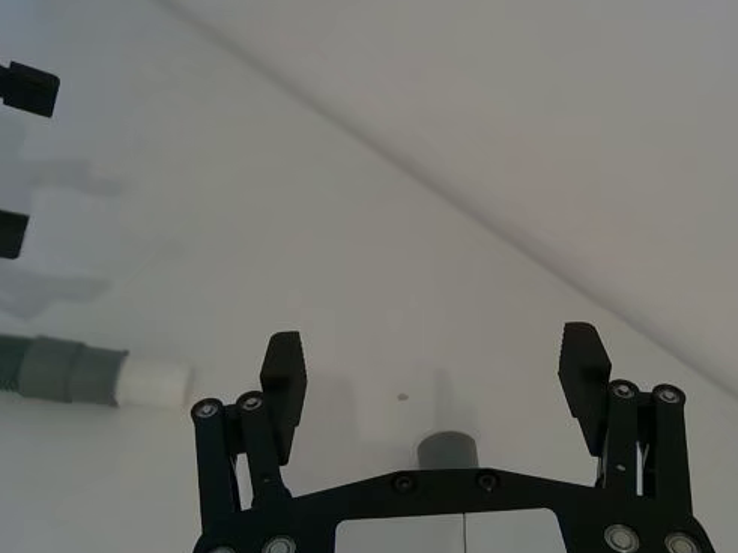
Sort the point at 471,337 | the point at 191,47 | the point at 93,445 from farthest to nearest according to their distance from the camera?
the point at 191,47 > the point at 471,337 > the point at 93,445

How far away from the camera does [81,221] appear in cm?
38.7

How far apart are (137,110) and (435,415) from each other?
1.162 feet

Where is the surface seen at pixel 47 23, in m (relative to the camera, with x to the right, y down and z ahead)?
(-0.303, -0.240, 0.580)

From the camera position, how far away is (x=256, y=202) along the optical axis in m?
0.428

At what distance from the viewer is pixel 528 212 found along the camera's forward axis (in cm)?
41.8

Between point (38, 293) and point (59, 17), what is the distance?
14.94 inches

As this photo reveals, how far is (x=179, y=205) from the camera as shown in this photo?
16.31 inches

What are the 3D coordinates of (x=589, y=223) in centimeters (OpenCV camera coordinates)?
(15.0, -3.6, 39.0)

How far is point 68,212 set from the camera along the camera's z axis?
1.288ft

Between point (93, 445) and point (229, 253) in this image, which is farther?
point (229, 253)

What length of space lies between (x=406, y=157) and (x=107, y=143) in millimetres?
226

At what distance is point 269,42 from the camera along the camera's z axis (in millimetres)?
537

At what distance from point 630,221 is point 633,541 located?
309 millimetres

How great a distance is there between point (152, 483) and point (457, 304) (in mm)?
205

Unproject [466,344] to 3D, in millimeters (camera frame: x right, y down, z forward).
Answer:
(60, 42, 357)

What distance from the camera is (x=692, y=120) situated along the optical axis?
1.056ft

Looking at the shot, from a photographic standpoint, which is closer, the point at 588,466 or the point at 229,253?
the point at 588,466

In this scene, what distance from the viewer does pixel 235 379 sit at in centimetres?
31.7

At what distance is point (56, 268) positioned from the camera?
0.356 metres

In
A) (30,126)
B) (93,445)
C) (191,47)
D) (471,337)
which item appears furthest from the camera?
(191,47)

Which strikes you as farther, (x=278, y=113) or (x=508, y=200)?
(x=278, y=113)

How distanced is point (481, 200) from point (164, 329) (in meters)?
0.240
